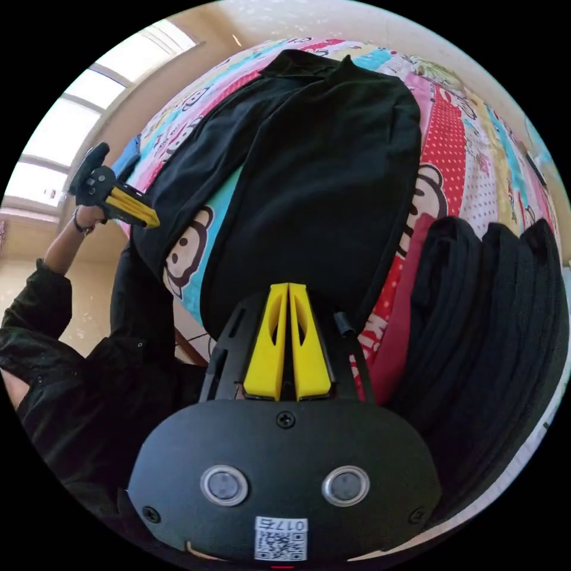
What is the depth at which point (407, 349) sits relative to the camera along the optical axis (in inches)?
6.30

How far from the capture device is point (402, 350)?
165 mm

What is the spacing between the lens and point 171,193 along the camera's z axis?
27.8 cm

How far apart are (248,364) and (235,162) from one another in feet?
1.089

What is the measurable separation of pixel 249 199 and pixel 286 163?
88mm

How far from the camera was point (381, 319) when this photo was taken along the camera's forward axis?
197mm

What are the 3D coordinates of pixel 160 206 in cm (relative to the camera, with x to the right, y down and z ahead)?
(-28.4, -18.9, 28.5)

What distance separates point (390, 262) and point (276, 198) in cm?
18.9

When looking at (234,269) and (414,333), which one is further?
(234,269)

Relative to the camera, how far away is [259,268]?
0.761 ft

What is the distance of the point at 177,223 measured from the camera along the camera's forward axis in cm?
27.0

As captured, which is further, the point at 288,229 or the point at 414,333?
the point at 288,229

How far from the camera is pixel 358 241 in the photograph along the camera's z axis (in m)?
0.201

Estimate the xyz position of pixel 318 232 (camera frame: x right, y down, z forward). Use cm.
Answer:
(4.4, -7.8, 21.5)

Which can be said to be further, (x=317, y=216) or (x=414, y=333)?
(x=317, y=216)

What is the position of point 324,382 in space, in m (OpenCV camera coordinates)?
(0.016, 0.037, 0.060)

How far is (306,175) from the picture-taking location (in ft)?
0.728

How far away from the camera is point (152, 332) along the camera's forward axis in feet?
1.298

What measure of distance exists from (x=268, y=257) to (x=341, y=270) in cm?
10.1

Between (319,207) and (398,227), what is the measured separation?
0.372ft

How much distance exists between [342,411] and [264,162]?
12.92 inches
